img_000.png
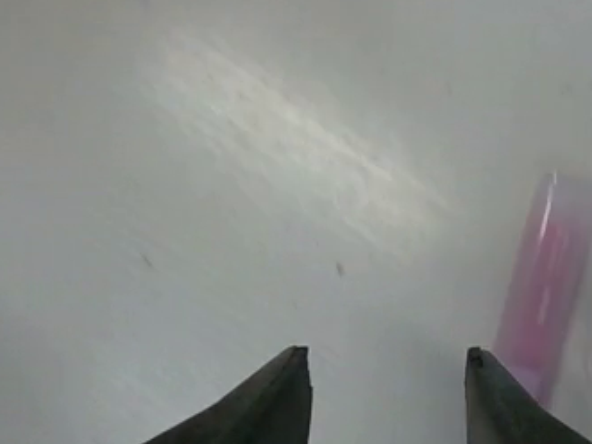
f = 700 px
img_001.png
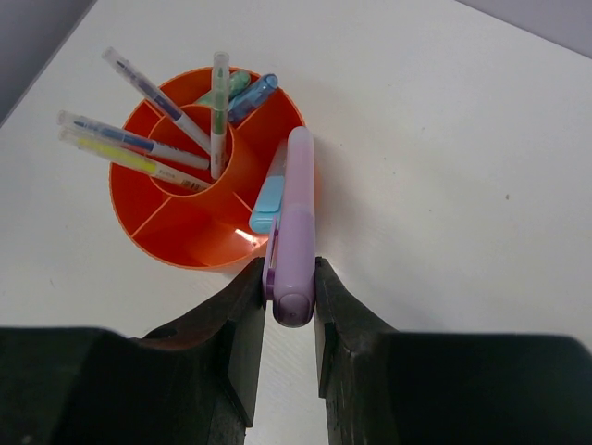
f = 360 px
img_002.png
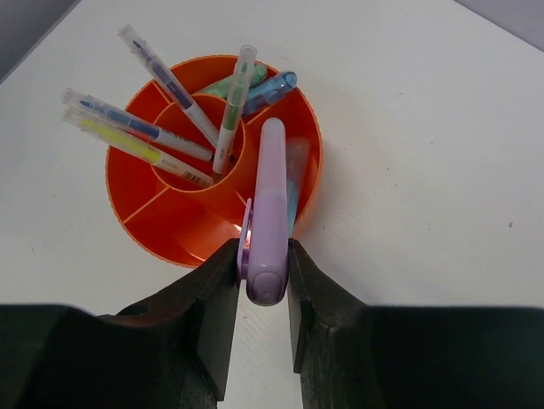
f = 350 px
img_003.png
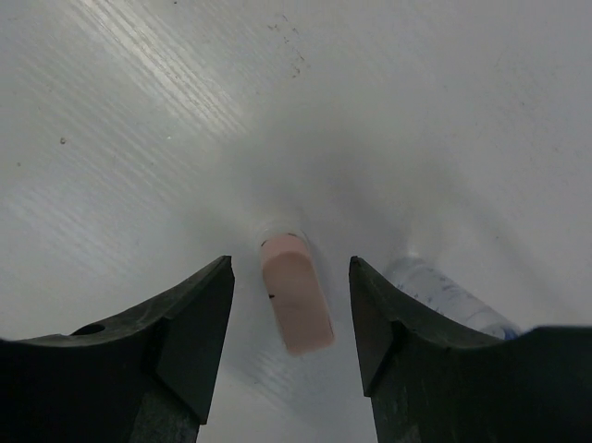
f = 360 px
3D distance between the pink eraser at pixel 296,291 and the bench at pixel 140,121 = 10.6 cm
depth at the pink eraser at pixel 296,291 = 15.4 cm
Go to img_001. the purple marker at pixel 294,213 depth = 14.4 cm
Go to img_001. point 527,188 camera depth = 30.3 cm
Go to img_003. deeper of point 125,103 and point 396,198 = point 396,198
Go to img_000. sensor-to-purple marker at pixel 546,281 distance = 25.4 cm
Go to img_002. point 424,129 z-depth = 30.5 cm
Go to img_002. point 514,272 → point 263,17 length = 32.8 cm
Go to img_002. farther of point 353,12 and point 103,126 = point 353,12
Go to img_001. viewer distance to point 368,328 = 7.9 cm
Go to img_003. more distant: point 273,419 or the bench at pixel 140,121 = point 273,419
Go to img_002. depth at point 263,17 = 35.3 cm
